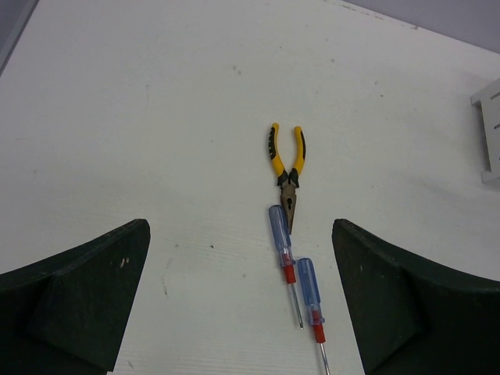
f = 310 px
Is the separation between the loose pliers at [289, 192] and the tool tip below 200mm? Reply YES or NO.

NO

